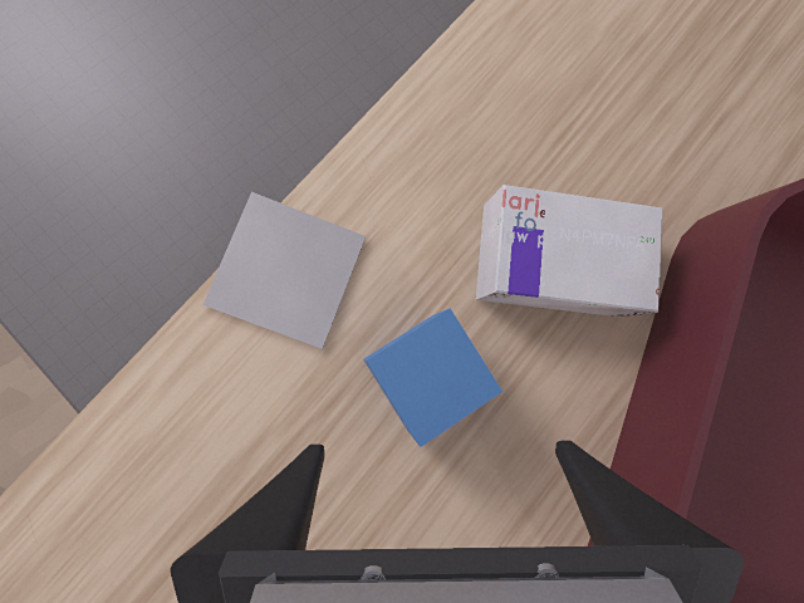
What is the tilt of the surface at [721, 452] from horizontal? Approximately 0°.
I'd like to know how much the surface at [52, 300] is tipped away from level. Approximately 0°.
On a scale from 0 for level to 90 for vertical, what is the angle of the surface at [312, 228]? Approximately 0°.
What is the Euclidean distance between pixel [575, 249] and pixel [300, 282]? Approximately 112 mm.
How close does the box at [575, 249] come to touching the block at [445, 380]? Approximately 20 mm.
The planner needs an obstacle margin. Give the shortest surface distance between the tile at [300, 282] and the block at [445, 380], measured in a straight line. Approximately 18 mm.
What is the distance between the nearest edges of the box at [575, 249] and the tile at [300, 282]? Approximately 51 mm.
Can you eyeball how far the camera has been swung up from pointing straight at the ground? Approximately 9°.
